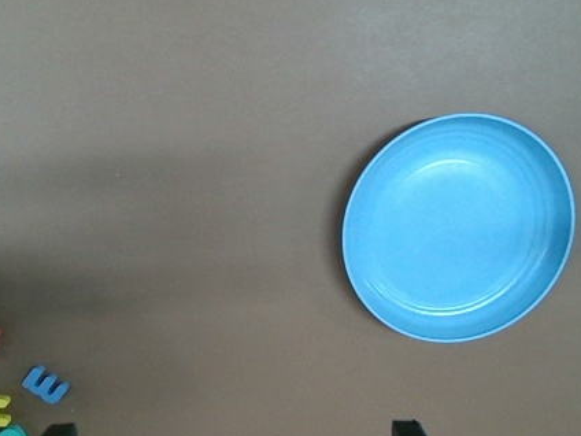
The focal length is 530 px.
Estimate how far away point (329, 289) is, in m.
0.479
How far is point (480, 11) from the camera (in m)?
0.423
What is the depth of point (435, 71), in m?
0.434
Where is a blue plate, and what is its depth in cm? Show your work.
Pixel: (462, 214)
Opposite edges: (373, 313), (544, 143)
Size in the image = √((544 − 373)² + (313 − 143)²) = 241 px
Physical size ≈ 19.8 cm
Distance = focal length × physical size ÷ size in the image = 530 × 19.8 ÷ 241 = 43.5 cm
